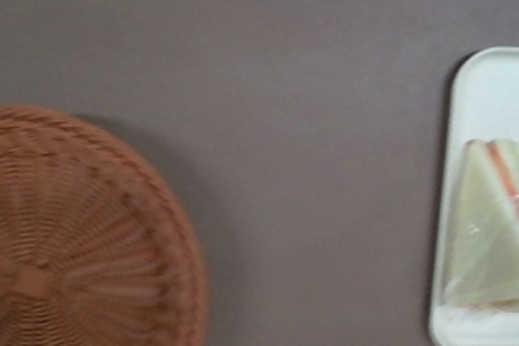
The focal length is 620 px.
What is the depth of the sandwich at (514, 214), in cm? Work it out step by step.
Actual size ≈ 14.7 cm
Opposite edges: (514, 141), (514, 310)
Apparent size = 310 - 141 = 169 px
Distance from the camera = focal length · actual size / apparent size = 620 · 14.7 / 169 = 53.9 cm
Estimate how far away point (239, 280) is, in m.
0.545
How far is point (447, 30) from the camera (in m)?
0.495
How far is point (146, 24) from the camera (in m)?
0.491
